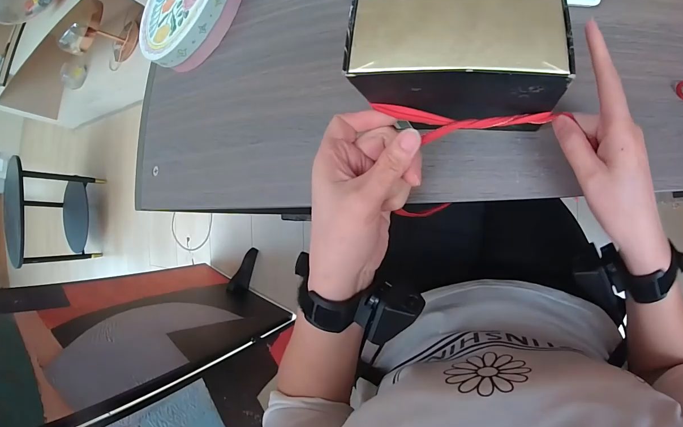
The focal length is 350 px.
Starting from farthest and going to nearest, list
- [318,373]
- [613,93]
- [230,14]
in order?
[230,14], [318,373], [613,93]

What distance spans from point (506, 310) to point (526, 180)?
0.135 m

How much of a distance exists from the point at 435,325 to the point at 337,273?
158 millimetres

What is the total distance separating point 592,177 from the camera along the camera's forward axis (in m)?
0.184

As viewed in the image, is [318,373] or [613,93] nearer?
[613,93]

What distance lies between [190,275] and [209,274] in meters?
0.070

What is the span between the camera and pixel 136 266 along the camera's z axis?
1360 millimetres

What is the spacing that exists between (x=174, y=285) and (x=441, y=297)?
96.7 cm

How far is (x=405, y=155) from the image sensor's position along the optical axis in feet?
0.738

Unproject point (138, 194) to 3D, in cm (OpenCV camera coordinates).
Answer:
(-31.2, -2.1, 46.3)

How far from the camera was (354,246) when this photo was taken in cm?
23.1

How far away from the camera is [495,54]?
16.2cm

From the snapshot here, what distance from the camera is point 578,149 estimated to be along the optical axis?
0.194 m

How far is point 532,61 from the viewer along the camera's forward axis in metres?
0.154

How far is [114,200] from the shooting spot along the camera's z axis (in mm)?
1517

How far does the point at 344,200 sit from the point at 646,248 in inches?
8.62

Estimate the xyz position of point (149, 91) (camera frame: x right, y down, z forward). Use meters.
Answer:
(-0.310, -0.174, 0.458)

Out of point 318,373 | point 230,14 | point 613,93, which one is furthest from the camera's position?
point 230,14

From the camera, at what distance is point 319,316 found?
259mm

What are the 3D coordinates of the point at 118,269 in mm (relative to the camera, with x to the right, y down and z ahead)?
(-1083, 277, 1392)

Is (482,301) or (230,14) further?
(230,14)

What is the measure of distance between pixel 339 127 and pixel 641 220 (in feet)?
0.753
